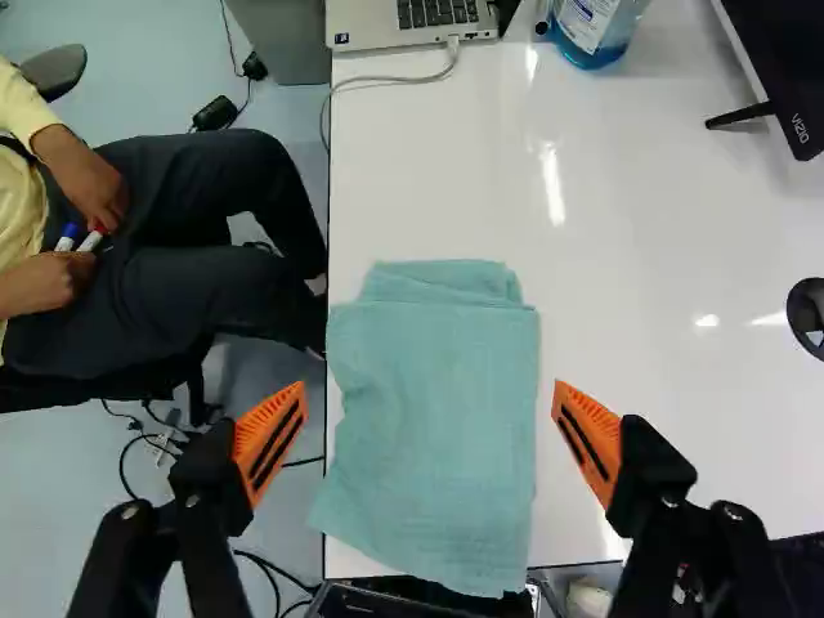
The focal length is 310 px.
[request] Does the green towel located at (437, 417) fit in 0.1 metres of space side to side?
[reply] no
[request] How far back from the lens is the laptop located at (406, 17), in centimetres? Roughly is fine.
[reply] about 39 centimetres
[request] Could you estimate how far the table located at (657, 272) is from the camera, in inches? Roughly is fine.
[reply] about 12 inches
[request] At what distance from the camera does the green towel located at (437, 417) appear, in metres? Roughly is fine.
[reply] about 0.27 metres
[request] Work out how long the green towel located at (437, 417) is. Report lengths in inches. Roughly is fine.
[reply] about 11 inches
